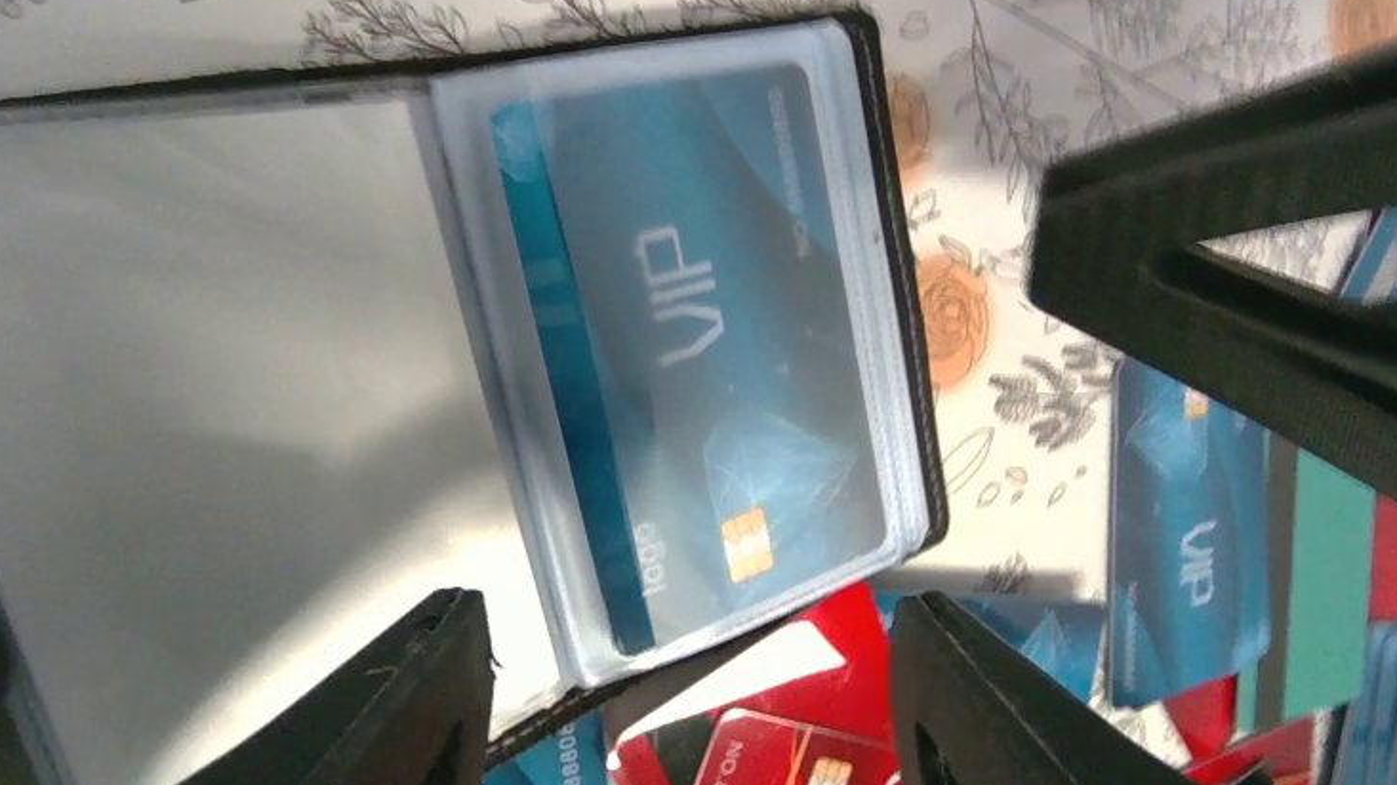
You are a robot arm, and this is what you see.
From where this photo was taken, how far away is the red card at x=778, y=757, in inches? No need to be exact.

The distance between the lens and the red card at x=778, y=757 is 6 inches.

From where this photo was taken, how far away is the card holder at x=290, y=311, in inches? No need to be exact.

The distance between the lens and the card holder at x=290, y=311 is 4 inches.

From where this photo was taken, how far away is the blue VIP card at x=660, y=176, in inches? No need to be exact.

The distance between the lens and the blue VIP card at x=660, y=176 is 5 inches.

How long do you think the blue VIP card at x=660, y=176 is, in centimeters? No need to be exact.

The longest visible dimension of the blue VIP card at x=660, y=176 is 8 centimeters.

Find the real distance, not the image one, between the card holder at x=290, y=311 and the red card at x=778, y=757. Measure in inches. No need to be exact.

Straight-line distance, the card holder at x=290, y=311 to the red card at x=778, y=757: 4 inches.

